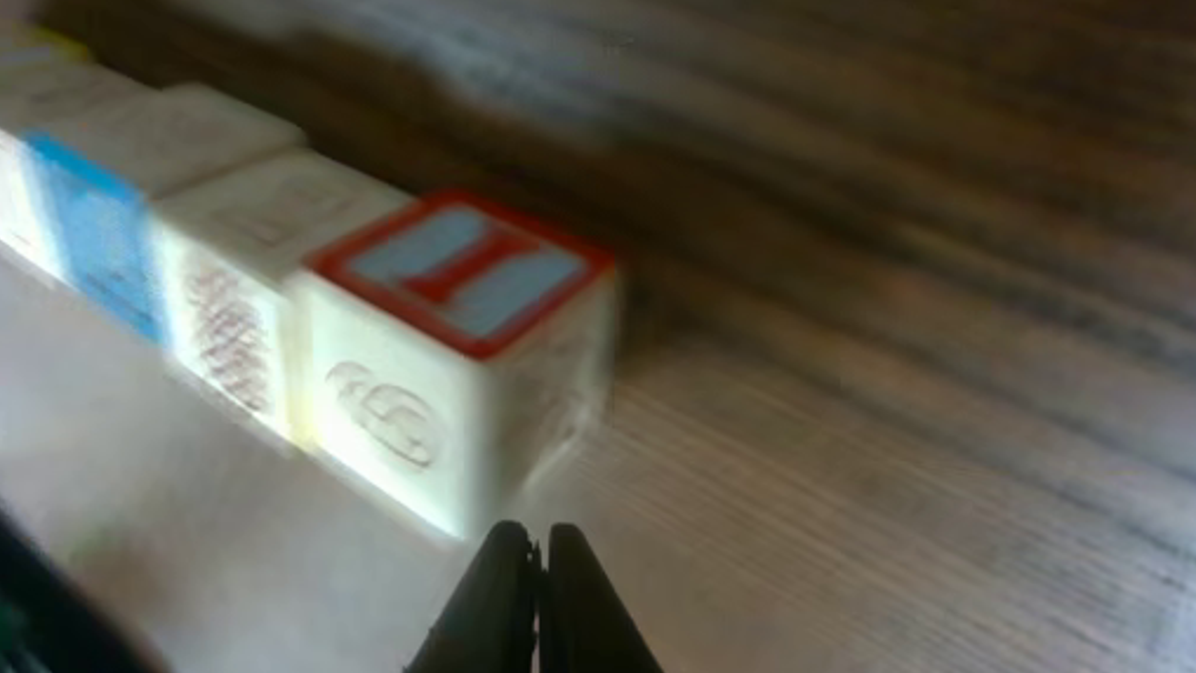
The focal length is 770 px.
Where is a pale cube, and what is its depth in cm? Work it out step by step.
Location: (154, 142)
Opposite edges: (68, 279), (201, 87)
Apparent size = sqrt((201 - 68)^2 + (279 - 87)^2) = 234 px
Physical size: about 4.0 cm
Distance = focal length * physical size / apparent size = 770 * 4.0 / 234 = 13.2 cm
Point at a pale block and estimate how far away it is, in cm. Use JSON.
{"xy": [457, 297], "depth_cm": 9.0}
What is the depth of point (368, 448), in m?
0.097
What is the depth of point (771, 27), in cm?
7.8
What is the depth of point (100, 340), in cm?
22.1
